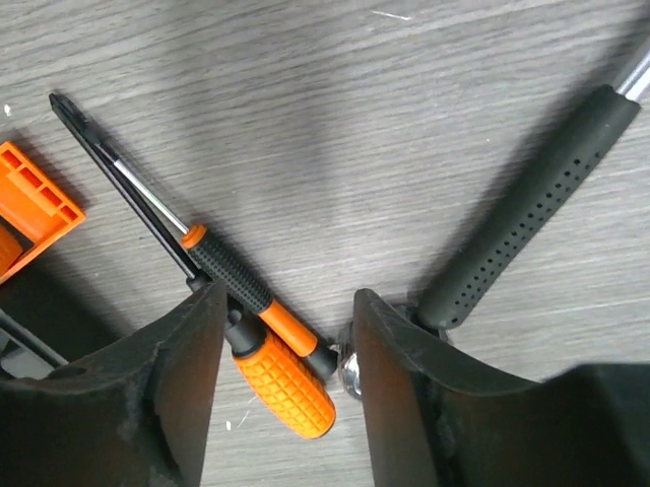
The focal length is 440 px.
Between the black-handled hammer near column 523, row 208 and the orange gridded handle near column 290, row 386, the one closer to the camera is the black-handled hammer.
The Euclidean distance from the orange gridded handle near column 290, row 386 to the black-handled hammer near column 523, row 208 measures 12.3 centimeters.
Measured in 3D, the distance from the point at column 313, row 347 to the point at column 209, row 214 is 7.7 centimeters.
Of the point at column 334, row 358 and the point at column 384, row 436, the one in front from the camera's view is the point at column 384, row 436.
